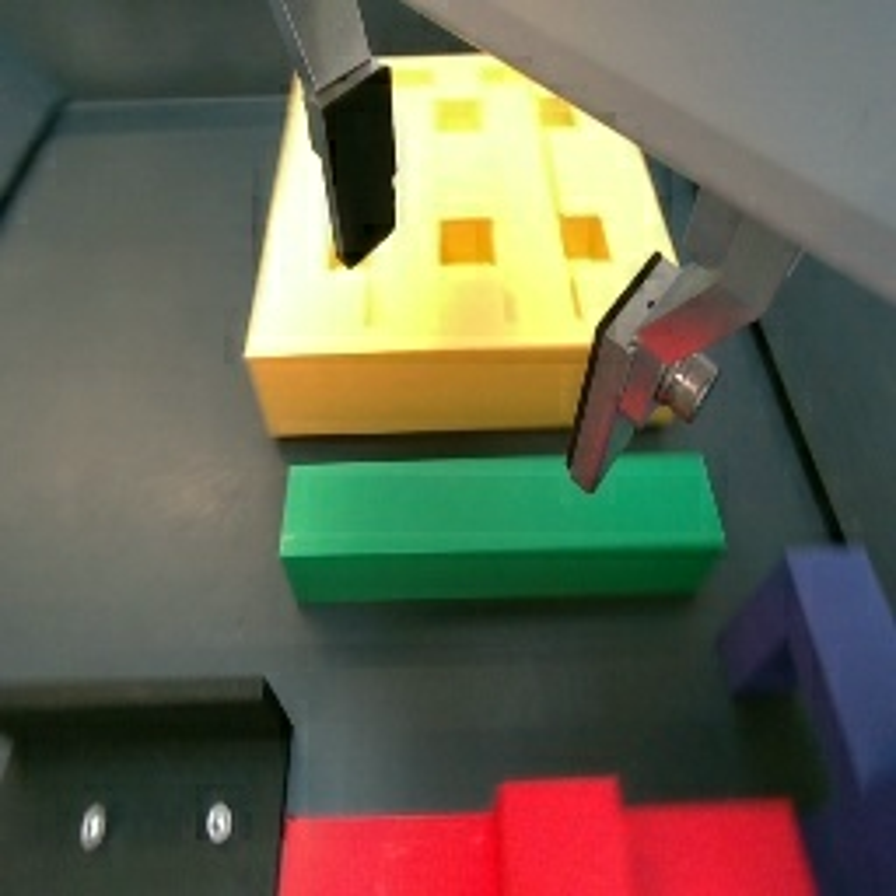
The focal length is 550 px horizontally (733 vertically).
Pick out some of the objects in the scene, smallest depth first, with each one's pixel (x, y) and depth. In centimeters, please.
red block: [540, 838], 13.5 cm
blue block: [820, 624], 19.3 cm
black metal bracket: [152, 789], 22.5 cm
green rectangular block: [512, 526], 24.6 cm
yellow block with holes: [519, 215], 33.4 cm

